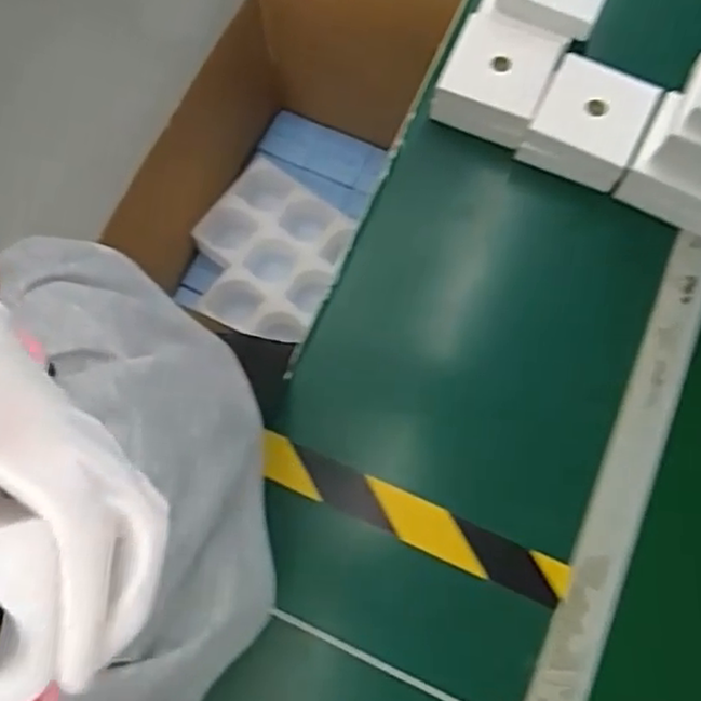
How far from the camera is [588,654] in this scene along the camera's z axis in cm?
67.5

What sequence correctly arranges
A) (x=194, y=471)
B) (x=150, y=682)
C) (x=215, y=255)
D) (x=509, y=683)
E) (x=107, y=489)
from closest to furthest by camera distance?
(x=107, y=489) → (x=150, y=682) → (x=194, y=471) → (x=509, y=683) → (x=215, y=255)

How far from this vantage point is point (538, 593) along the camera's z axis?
0.681m

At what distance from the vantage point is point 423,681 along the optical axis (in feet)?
2.171

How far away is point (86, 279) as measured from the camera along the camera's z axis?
0.486 m

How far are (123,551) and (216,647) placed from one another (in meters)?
0.226

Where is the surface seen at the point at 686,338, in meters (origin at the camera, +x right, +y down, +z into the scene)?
(0.322, -0.015, 0.739)

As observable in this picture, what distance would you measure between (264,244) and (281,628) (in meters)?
0.823

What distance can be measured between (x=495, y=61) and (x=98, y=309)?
1.645 ft

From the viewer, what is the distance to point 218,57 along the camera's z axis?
1.418m

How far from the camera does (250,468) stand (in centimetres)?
55.3

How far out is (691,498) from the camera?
0.698 metres

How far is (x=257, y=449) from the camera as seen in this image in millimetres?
573

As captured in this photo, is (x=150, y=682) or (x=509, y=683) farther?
(x=509, y=683)

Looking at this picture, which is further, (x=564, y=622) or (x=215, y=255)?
(x=215, y=255)

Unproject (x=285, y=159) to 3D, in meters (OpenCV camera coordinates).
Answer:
(-0.134, -0.396, 1.511)

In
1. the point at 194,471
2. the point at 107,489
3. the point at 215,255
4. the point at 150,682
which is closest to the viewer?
the point at 107,489

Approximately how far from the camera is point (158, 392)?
456mm

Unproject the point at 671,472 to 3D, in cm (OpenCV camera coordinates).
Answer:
(29.1, 10.7, 71.0)

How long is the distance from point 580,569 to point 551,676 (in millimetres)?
90

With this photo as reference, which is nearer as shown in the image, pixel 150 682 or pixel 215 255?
pixel 150 682

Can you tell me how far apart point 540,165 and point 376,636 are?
48.3cm

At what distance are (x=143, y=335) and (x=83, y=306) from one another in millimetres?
45
